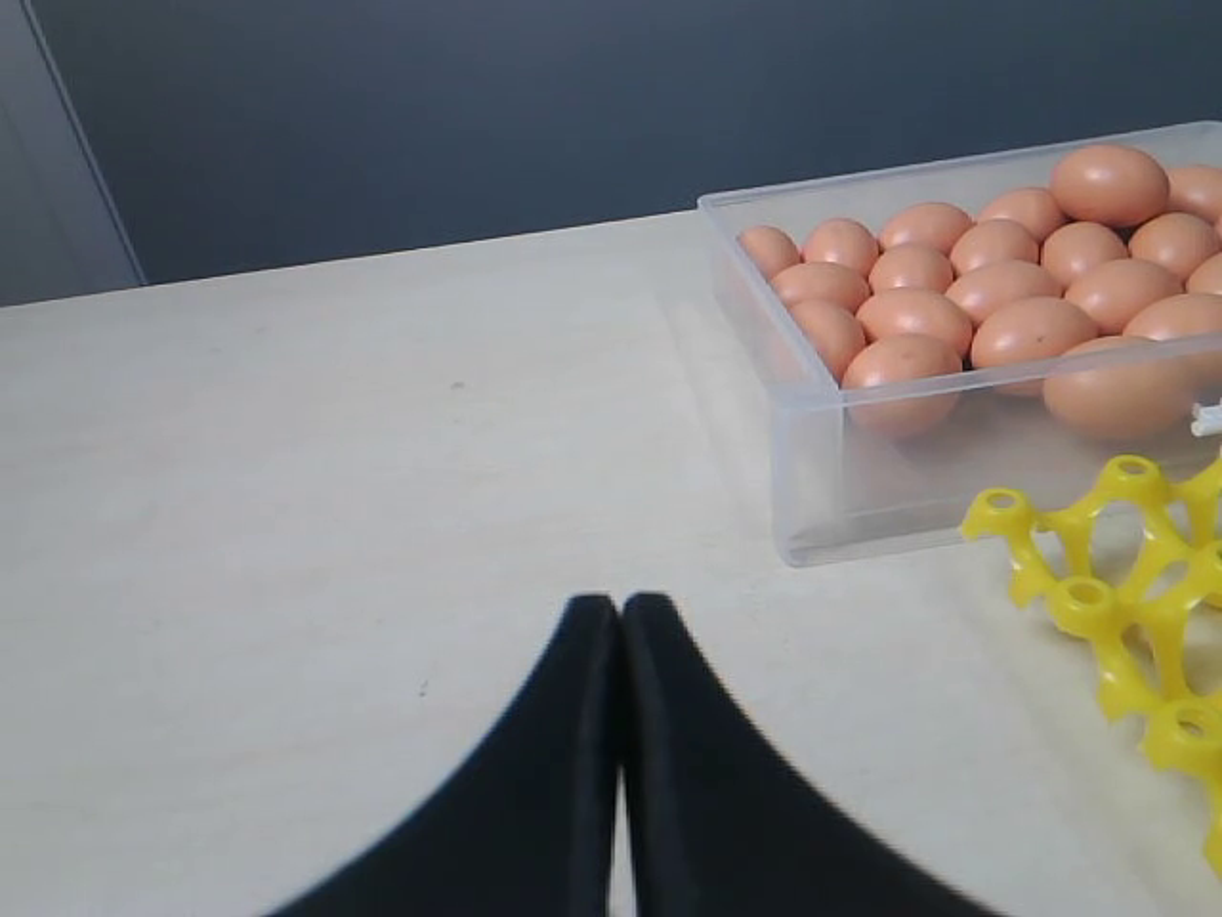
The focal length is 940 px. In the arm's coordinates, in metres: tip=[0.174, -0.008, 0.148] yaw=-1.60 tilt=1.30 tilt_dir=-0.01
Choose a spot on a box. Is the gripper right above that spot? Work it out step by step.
Box: pixel (839, 478)
Going straight down, the gripper lands: below the picture
Offset right in the picture ≈ 0.077 m
Offset up in the picture ≈ 0.188 m
Picture right, in the arm's axes = (cos(yaw), sin(yaw)) = (cos(-1.60), sin(-1.60)) = (-0.029, -1.000)
Picture up, in the arm's axes = (-sin(yaw), cos(yaw)) = (1.000, -0.029)
Move = offset right × picture right + offset up × picture up = 0.077 × (-0.029, -1.000) + 0.188 × (1.000, -0.029) = (0.186, -0.082) m
Goal = tip + move = (0.174, -0.008) + (0.186, -0.082) = (0.360, -0.090) m
Distance to move = √(0.186² + (-0.082)²) = 0.203 m
Lined up (within 0.02 m)? 0.203 ≥ 0.02, so no
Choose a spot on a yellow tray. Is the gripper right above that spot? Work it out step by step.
Yellow tray: pixel (1116, 593)
Going straight down, the gripper lands: below the picture
Offset right in the picture ≈ 0.147 m
Offset up in the picture ≈ 0.126 m
Picture right, in the arm's axes = (cos(yaw), sin(yaw)) = (cos(-1.60), sin(-1.60)) = (-0.029, -1.000)
Picture up, in the arm's axes = (-sin(yaw), cos(yaw)) = (1.000, -0.029)
Move = offset right × picture right + offset up × picture up = 0.147 × (-0.029, -1.000) + 0.126 × (1.000, -0.029) = (0.122, -0.151) m
Goal = tip + move = (0.174, -0.008) + (0.122, -0.151) = (0.296, -0.159) m
Distance to move = √(0.122² + (-0.151)²) = 0.194 m
Lined up (within 0.02 m)? 0.194 ≥ 0.02, so no
